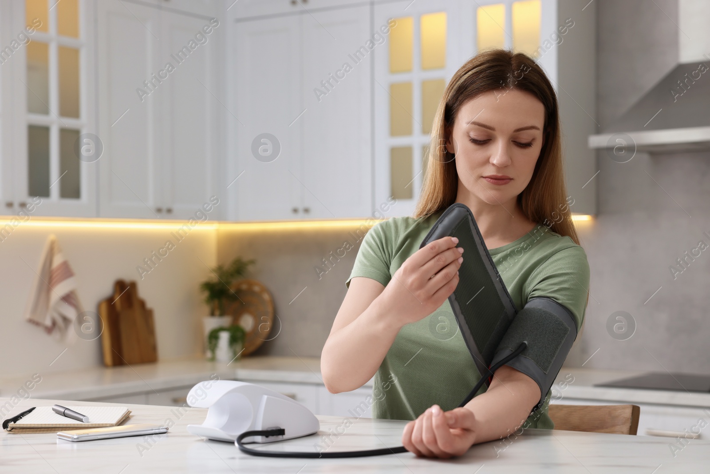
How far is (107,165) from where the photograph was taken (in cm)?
284

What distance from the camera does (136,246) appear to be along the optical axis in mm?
3229

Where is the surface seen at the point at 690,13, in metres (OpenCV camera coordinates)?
(1.11, -0.74, 2.58)

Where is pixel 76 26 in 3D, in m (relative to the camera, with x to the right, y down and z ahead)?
(-0.98, -0.74, 2.75)

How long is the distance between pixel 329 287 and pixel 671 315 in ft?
4.56

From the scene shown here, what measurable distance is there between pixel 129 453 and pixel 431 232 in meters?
0.44

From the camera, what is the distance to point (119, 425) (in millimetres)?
1093

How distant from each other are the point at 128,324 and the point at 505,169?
2381 millimetres

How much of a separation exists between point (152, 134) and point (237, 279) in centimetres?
85

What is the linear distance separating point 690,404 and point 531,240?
139cm

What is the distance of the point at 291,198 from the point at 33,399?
1921 millimetres

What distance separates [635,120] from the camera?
266 cm

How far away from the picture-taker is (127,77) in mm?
2904

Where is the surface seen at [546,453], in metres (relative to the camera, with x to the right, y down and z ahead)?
(0.22, 0.24, 0.88)

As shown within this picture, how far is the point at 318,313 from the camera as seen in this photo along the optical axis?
3434 millimetres

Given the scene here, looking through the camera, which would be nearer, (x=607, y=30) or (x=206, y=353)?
(x=607, y=30)

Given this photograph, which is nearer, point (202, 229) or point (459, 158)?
point (459, 158)

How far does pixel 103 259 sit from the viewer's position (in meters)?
3.11

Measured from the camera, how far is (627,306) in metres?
2.87

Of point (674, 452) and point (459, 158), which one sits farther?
point (459, 158)

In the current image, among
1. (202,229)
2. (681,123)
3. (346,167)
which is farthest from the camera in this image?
(202,229)

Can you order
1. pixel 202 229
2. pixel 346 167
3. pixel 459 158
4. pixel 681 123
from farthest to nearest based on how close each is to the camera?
pixel 202 229, pixel 346 167, pixel 681 123, pixel 459 158

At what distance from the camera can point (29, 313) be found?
9.21 feet
